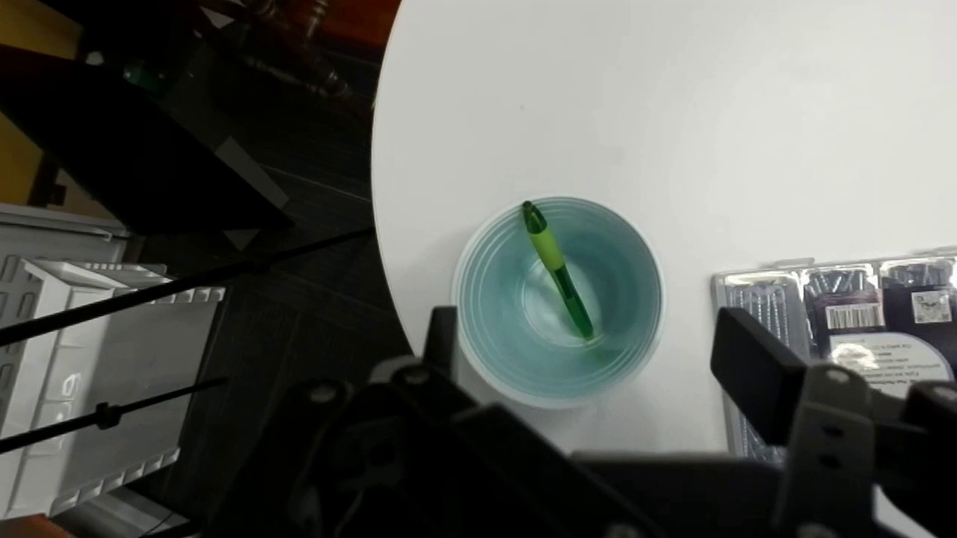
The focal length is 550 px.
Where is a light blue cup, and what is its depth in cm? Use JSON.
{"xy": [549, 368], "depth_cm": 28.4}
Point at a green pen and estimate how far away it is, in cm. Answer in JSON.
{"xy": [543, 240], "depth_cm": 25.4}
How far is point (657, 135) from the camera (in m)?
0.35
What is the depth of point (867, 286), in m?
0.31
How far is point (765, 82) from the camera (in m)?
0.34
